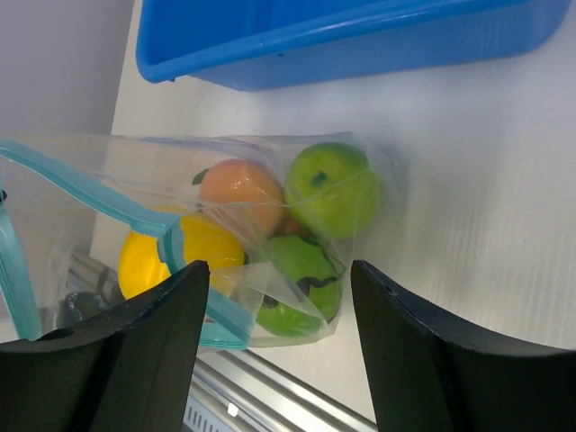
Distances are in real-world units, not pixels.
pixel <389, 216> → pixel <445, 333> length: 24.5 centimeters
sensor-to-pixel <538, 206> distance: 24.5 centimeters
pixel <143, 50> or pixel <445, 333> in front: pixel <445, 333>
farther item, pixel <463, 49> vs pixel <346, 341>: pixel <346, 341>
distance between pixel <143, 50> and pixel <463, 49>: 30.8 centimeters
